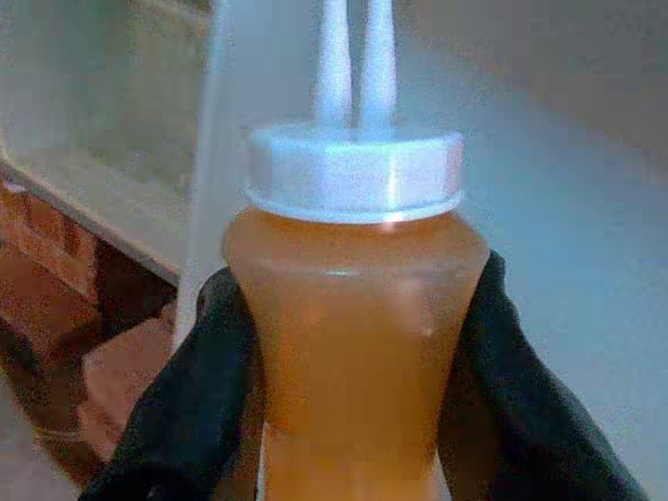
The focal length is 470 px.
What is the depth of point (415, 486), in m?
0.08
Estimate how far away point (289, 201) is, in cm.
6.4
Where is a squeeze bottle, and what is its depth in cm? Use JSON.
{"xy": [353, 260], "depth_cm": 6.2}
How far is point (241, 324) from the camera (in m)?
0.07
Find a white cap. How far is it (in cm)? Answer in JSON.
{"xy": [325, 170], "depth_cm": 6.0}
